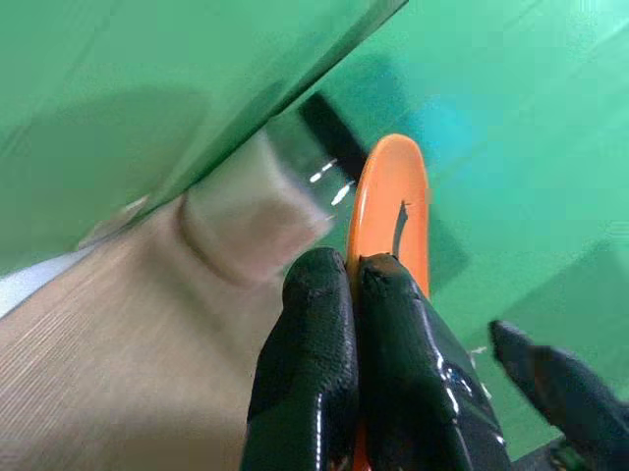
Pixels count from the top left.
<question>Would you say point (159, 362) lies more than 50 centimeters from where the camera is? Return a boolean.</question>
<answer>False</answer>
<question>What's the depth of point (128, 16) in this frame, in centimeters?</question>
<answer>Approximately 10.0 centimeters.</answer>
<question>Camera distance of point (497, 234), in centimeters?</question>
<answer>It's roughly 47.9 centimeters from the lens.</answer>
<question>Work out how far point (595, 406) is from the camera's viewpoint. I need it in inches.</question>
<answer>It's 7.5 inches away.</answer>
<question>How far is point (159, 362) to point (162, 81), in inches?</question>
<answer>Roughly 5.7 inches.</answer>
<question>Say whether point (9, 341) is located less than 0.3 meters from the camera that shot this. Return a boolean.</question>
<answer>True</answer>
